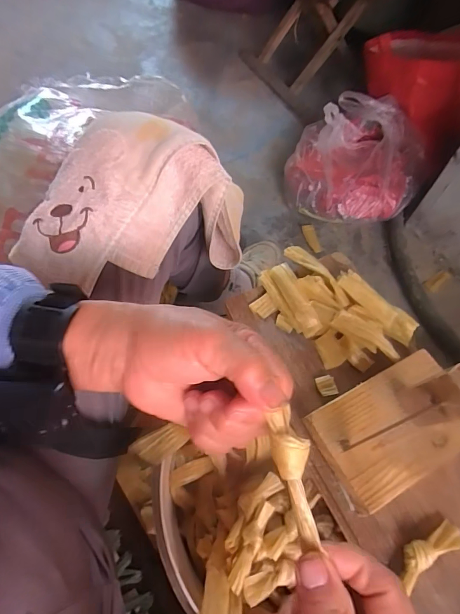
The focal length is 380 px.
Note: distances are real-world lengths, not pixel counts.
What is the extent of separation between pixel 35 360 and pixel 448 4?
5.333 feet

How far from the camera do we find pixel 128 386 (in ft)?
0.746

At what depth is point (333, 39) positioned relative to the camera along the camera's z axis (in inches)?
42.76

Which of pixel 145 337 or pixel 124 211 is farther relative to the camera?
pixel 124 211

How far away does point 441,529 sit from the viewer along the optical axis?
1.055 ft

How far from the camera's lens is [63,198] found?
327 mm

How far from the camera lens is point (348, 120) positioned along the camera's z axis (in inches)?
37.29

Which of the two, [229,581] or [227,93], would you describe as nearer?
[229,581]

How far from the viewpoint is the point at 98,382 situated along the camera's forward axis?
0.242 m

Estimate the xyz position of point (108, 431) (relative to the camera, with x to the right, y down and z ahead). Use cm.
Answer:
(-11.3, 11.5, 35.4)

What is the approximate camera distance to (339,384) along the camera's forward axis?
0.381 m

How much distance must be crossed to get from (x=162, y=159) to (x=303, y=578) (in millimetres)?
299

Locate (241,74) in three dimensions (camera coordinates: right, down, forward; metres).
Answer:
(0.038, -0.745, 1.223)

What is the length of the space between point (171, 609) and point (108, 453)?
0.581ft

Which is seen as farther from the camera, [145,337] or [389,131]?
[389,131]

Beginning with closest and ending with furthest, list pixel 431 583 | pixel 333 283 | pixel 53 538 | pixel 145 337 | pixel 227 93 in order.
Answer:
pixel 145 337 < pixel 53 538 < pixel 431 583 < pixel 333 283 < pixel 227 93

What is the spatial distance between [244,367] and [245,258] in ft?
1.776

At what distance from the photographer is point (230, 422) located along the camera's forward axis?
210mm

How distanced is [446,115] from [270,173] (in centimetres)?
40.2

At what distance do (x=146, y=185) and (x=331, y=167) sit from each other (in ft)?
2.143

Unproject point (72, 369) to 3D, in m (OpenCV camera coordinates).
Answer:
(-0.099, 0.039, 0.241)

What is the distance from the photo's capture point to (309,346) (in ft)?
1.299

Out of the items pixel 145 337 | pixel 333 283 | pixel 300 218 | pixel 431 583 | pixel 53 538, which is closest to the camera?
pixel 145 337
